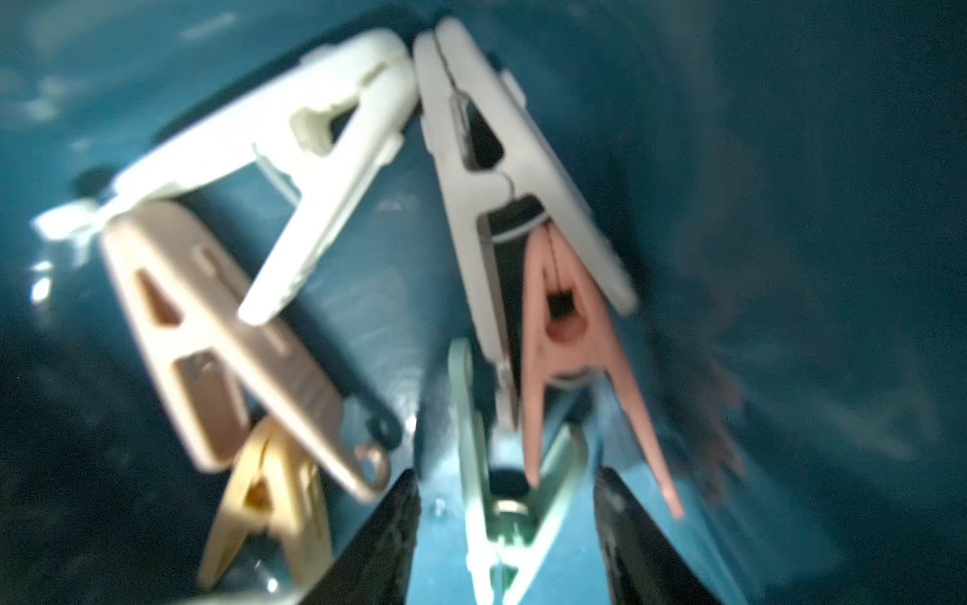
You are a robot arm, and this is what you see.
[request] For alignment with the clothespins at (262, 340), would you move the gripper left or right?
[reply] Left
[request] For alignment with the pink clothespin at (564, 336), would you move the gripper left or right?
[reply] Right
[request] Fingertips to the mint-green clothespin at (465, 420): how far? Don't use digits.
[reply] Three centimetres
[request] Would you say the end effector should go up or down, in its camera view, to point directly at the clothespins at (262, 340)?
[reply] Up
